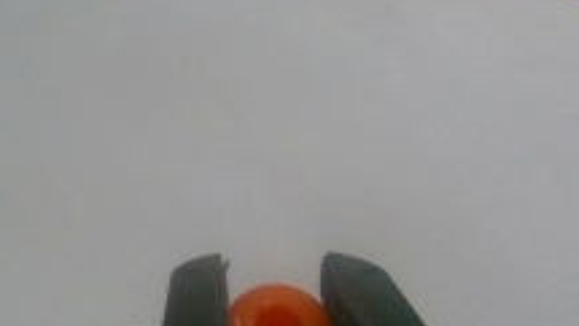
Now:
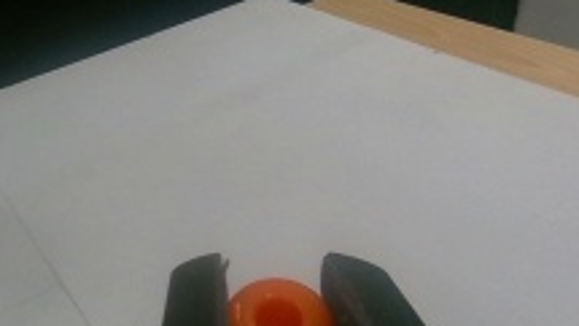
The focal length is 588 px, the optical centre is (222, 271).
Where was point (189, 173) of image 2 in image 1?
[88, 64]
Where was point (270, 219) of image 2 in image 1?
[189, 127]
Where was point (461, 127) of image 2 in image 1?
[427, 22]
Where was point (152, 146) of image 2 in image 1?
[42, 28]
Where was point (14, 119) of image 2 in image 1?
out of view
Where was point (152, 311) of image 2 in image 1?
[25, 245]
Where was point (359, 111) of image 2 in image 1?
out of view
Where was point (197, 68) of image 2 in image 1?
out of view
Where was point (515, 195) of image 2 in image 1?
[491, 107]
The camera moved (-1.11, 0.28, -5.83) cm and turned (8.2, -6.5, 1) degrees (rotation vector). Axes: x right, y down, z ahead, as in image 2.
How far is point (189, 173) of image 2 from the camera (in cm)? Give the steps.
Match in image 1: (88, 64)
Lens distortion: small
Without the rotation = (88, 64) rotated by (-8.2, 6.5, -1) degrees = (158, 159)
Shift in x = 158 - 189 = -31 px
Pixels from centre = 158 - 222 = -64 px
Depth = (focal length * move right - pixels from centre * move ahead) / shift = (588 * (-1.11) - (-64) * (-5.83)) / (-31) = (-652.68 - 373.12) / (-31) = -1025.8 / (-31) = 33.1 cm
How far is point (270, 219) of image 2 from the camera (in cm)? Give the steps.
Match in image 1: (189, 127)
Lens distortion: small
Without the rotation = (189, 127) rotated by (-8.2, 6.5, -1) degrees = (254, 214)
Shift in x = 254 - 270 = -16 px
Pixels from centre = 254 - 222 = 32 px
Depth = (focal length * move right - pixels from centre * move ahead) / shift = (588 * (-1.11) - 32 * (-5.83)) / (-16) = (-652.68 - (-186.56)) / (-16) = -466.12 / (-16) = 29.1 cm
